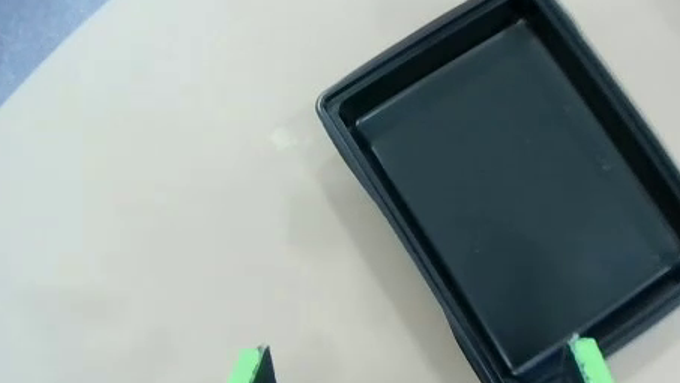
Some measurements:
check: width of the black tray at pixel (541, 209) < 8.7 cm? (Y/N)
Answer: N
